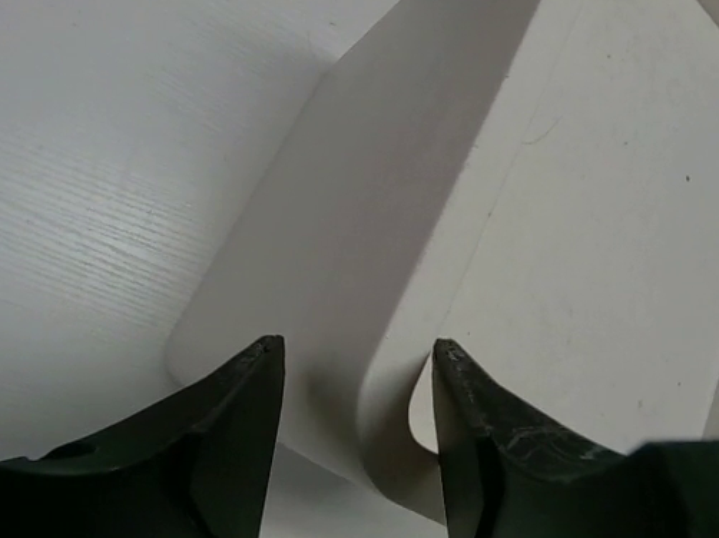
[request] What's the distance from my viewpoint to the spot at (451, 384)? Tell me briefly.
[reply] About 109mm.
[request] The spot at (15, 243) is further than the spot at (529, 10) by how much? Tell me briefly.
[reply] Estimated 173mm.
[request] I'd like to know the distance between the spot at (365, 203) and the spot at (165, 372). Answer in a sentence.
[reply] They're about 234mm apart.
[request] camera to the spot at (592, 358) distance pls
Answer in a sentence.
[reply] That's 204mm.
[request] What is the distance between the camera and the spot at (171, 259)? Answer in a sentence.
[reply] It's roughly 374mm from the lens.
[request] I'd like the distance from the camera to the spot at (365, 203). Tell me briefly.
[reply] 191mm or so.
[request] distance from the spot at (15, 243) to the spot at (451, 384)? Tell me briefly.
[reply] 318mm
